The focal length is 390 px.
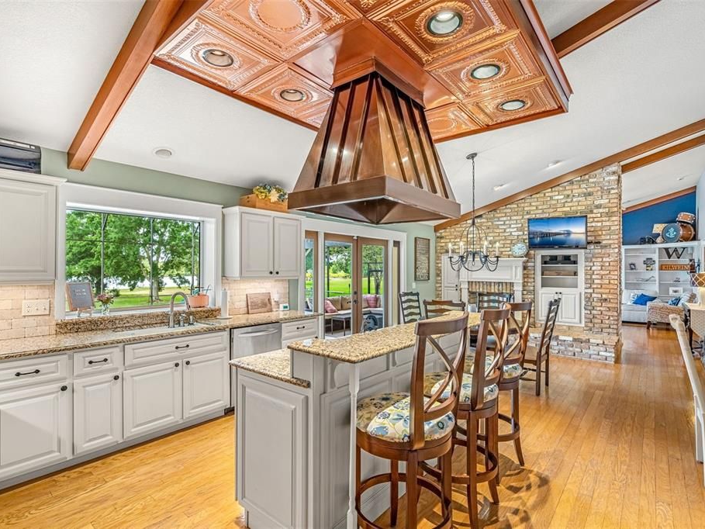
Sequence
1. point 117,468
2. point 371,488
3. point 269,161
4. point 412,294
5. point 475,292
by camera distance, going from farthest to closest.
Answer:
point 475,292, point 412,294, point 269,161, point 117,468, point 371,488

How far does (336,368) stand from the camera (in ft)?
6.64

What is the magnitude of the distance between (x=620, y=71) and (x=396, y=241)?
4.16 m

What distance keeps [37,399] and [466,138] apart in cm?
472

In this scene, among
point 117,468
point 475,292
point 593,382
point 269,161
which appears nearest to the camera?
point 117,468

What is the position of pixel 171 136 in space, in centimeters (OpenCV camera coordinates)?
(-161, -114, 338)

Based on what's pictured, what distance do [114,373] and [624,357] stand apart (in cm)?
722

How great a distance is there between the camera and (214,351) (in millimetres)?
3639

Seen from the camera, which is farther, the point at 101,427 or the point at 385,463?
the point at 101,427

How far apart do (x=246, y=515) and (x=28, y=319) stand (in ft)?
7.77

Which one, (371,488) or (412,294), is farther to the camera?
(412,294)

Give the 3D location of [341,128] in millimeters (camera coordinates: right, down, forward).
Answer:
(-71, -865, 2452)

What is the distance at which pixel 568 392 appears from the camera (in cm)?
457

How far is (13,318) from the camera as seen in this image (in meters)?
2.96

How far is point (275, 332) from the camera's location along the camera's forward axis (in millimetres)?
4249

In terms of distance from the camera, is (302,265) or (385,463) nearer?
(385,463)

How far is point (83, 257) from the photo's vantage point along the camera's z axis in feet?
11.5

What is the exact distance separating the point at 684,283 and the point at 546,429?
8.91 meters

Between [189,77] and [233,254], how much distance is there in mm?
1989

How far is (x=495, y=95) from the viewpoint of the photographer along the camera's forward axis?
9.30ft

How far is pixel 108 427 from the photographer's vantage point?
9.61 ft

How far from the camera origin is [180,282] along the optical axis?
4217mm

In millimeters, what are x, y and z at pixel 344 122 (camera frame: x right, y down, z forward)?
(-52, -898, 2449)
